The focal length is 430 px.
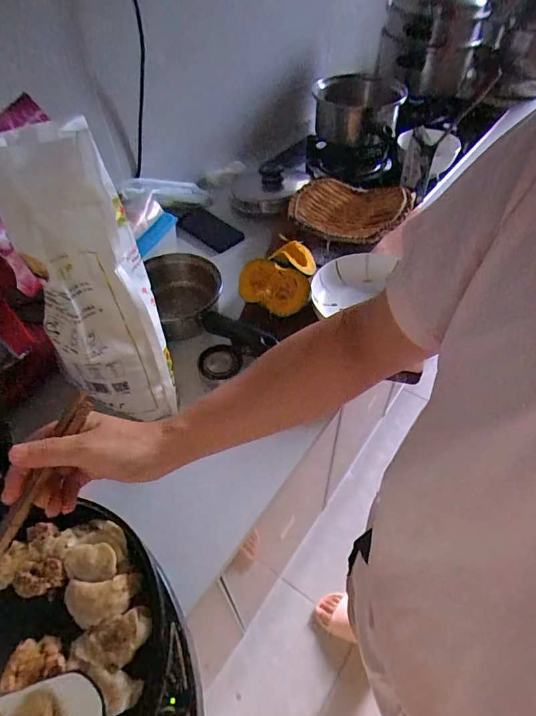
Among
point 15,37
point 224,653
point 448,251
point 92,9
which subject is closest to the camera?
point 448,251

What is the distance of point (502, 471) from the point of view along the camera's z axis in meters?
0.20

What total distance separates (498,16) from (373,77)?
1.696 feet

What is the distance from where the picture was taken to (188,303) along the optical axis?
818 millimetres

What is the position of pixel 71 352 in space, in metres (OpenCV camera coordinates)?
(-0.240, -0.006, 0.523)

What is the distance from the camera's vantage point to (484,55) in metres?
1.27

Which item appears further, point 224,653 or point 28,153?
point 224,653

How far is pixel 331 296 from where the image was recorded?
72.6 centimetres

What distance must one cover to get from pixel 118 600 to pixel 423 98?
4.674ft

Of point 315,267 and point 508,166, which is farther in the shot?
point 315,267

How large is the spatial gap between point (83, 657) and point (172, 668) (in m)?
0.08

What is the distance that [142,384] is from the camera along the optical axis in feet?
1.88

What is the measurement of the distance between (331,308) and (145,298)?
1.032 ft

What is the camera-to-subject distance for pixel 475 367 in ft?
0.75

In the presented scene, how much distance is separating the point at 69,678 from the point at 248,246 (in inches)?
29.51

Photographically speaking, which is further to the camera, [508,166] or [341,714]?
[341,714]

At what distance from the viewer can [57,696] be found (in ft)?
1.10

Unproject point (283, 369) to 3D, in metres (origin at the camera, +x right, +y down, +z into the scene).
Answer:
(0.014, 0.011, 0.390)

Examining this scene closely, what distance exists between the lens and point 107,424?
345 mm

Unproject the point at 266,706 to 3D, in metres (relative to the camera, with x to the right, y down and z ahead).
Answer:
(-0.004, 0.841, 1.038)

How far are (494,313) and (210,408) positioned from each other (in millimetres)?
237

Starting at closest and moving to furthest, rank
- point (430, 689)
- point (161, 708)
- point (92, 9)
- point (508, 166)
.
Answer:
point (508, 166) < point (430, 689) < point (161, 708) < point (92, 9)

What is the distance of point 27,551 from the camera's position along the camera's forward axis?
1.462ft
